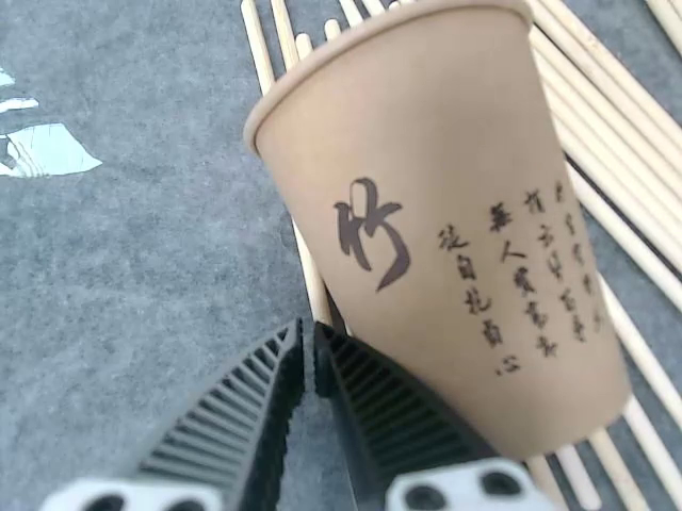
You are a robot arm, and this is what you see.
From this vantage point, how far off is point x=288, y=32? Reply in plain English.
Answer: The depth of point x=288, y=32 is 178 millimetres.
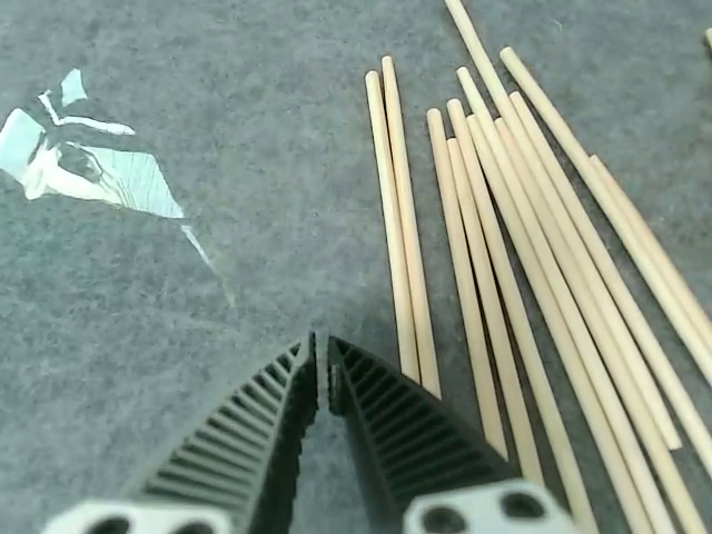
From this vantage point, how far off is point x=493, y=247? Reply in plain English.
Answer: The depth of point x=493, y=247 is 177 millimetres.
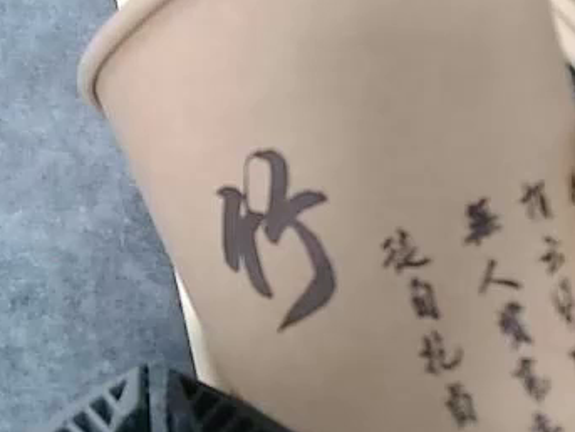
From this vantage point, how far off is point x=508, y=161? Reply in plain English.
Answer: The depth of point x=508, y=161 is 99 millimetres.
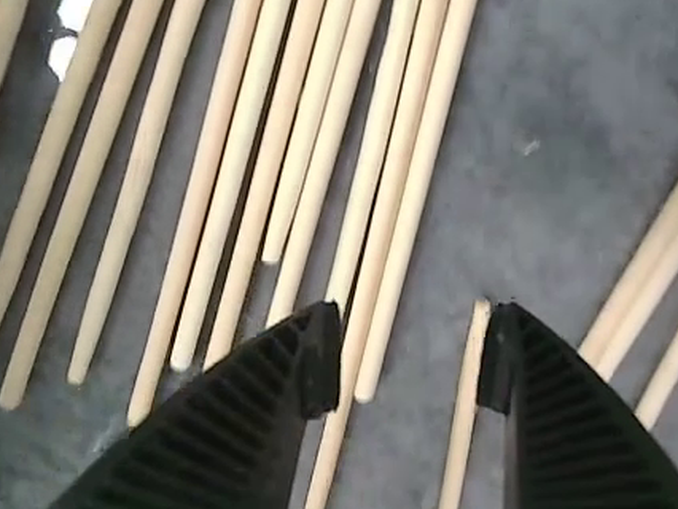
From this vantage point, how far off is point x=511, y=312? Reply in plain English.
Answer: The depth of point x=511, y=312 is 123 millimetres.
